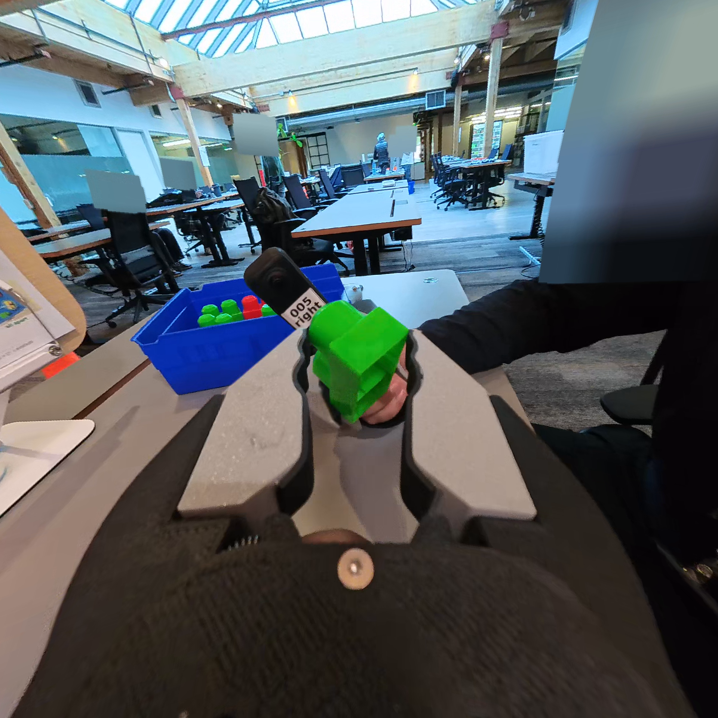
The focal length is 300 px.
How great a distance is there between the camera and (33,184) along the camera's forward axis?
4.178 m

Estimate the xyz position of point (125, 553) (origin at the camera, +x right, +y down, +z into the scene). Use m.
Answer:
(-0.043, 0.036, 0.055)

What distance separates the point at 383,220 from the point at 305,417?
182.5 cm

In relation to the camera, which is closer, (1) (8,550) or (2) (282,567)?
(2) (282,567)

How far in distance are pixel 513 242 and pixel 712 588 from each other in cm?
405.1

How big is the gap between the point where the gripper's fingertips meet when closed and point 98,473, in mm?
369

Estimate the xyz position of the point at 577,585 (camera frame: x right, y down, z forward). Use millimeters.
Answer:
(37, 39, 51)

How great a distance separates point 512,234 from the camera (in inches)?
154.46

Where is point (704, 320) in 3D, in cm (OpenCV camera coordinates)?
(33.5, -3.7, 29.3)

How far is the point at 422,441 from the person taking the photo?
0.254 ft

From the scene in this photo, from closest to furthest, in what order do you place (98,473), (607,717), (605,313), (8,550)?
1. (607,717)
2. (8,550)
3. (98,473)
4. (605,313)

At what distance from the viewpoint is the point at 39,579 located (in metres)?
0.246

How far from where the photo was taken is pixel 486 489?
6.6cm

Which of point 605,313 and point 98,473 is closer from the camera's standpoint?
point 98,473

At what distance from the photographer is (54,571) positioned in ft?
0.817

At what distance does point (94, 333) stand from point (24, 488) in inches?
126.64

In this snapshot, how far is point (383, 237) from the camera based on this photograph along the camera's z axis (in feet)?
13.629

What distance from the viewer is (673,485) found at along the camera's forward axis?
1.112 feet

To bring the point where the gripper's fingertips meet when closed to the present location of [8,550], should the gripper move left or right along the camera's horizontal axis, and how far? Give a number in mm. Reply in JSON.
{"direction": "left", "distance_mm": 314}

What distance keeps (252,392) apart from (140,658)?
0.198 feet

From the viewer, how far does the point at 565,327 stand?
38.4 centimetres

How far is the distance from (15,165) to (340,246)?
4.590m

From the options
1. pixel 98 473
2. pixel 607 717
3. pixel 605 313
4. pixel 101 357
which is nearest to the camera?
pixel 607 717

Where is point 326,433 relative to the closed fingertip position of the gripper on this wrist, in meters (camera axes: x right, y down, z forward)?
(-0.037, 0.100, 0.192)

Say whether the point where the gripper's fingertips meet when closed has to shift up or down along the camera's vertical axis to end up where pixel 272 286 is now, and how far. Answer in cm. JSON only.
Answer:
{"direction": "up", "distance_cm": 5.1}

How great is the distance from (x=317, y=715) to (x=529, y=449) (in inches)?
2.55

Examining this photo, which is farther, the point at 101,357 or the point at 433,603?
the point at 101,357
